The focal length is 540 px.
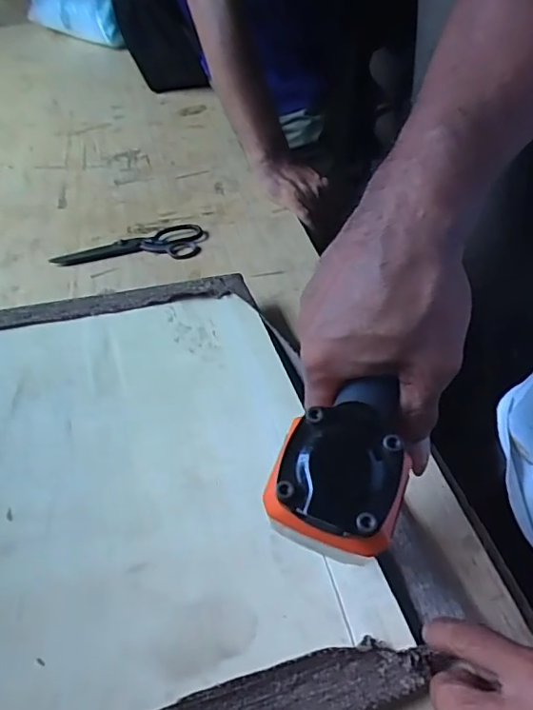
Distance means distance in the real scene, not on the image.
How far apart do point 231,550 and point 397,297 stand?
215mm

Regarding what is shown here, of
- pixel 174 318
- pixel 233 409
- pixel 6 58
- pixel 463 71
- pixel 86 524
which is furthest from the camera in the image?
pixel 6 58

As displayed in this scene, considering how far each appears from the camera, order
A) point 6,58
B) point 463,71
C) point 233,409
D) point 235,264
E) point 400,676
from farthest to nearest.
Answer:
point 6,58, point 235,264, point 233,409, point 400,676, point 463,71

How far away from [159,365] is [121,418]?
64 millimetres

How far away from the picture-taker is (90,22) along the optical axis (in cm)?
118.9

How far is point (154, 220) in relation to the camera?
2.403 ft

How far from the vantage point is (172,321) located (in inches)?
20.36

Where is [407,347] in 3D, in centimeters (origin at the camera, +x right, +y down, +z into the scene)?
(6.7, -0.3, 25.7)

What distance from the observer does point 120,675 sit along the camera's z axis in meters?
0.310

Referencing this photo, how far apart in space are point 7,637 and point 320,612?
0.190 m

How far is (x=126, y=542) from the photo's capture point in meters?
0.365

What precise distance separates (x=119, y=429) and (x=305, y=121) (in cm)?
77.5

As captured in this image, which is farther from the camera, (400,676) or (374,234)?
(400,676)

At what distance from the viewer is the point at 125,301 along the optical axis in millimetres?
528

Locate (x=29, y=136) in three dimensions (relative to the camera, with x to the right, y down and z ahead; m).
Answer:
(-0.406, -0.375, 0.926)

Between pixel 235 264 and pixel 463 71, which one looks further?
pixel 235 264

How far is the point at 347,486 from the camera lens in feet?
0.765

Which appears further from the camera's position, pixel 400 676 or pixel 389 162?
pixel 400 676

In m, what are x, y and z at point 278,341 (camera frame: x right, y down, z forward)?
(0.011, -0.013, 0.510)

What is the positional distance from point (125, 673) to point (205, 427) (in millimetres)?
177

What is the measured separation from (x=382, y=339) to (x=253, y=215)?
50.4 cm

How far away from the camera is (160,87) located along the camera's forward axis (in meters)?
1.040

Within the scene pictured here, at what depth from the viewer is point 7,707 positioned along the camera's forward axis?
295mm
